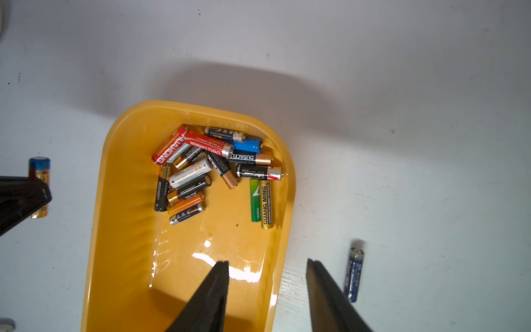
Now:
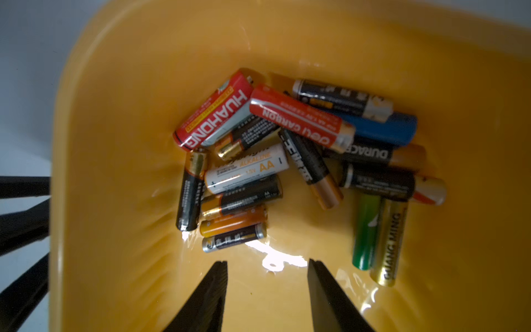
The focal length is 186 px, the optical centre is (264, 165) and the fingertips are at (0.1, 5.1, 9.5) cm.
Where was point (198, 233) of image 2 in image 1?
[167, 213]
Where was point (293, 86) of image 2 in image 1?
[205, 129]
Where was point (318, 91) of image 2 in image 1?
[215, 131]
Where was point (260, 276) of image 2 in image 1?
[202, 235]
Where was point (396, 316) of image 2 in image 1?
[274, 245]
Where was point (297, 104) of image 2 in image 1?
[205, 137]
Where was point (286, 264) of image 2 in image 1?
[216, 225]
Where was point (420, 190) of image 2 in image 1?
[269, 172]
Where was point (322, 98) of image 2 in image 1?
[217, 134]
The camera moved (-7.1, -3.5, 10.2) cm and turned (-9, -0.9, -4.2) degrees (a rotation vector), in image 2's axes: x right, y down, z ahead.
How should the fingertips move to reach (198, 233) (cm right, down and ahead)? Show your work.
Match in image 1: (167, 213)
Lens distortion: small
Corrected for the turn = (167, 213) rotated by (9, 0.9, 4.2) degrees = (171, 176)
Parallax in y = 176 − 233 = -57 px
Pixels from centre = 176 − 165 = 11 px
Depth = (focal length × move down − pixels from centre × move ahead) ÷ parallax = (186 × (-3.5) − 11 × 10.2) ÷ (-57) = (-651 − 112.2) ÷ (-57) = -763.2 ÷ (-57) = 13.4 cm
Right of the camera ≈ -4.8 cm
Down from the camera ≈ 4.6 cm
Offset = (right, down, depth) − fingertips = (-4.8, 4.6, 13.4) − (0.1, 5.1, 9.5) = (-4.9, -0.5, 3.9) cm
Between the fingers? no
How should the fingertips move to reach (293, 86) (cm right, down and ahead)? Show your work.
Match in image 1: (205, 129)
Lens distortion: small
Corrected for the turn = (205, 129) rotated by (9, 0.9, 4.2) degrees = (210, 93)
Parallax in x = 210 − 293 = -83 px
Pixels from centre = 210 − 264 = -54 px
Depth = (focal length × move right − pixels from centre × move ahead) ÷ parallax = (186 × (-7.1) − (-54) × 10.2) ÷ (-83) = (-1320.6 − (-550.8)) ÷ (-83) = -769.8 ÷ (-83) = 9.3 cm
Right of the camera ≈ 1.4 cm
Down from the camera ≈ -3.7 cm
Offset = (right, down, depth) − fingertips = (1.4, -3.7, 9.3) − (0.1, 5.1, 9.5) = (1.3, -8.8, -0.2) cm
Between the fingers? no
